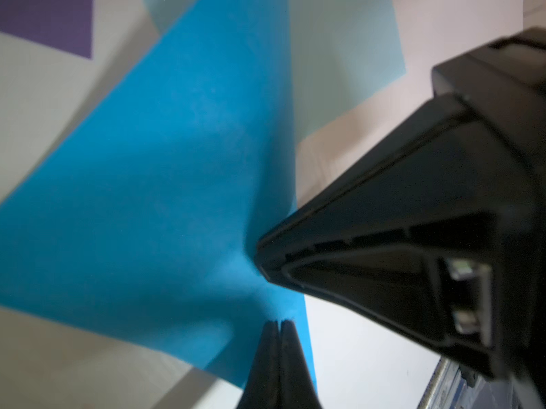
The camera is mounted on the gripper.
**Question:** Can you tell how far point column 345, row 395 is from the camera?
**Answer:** 5.8 in

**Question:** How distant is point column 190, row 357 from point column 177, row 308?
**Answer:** 0.8 in

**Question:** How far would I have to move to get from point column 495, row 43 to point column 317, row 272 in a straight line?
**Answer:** 3.7 in

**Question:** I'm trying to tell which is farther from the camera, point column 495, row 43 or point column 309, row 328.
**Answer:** Point column 309, row 328

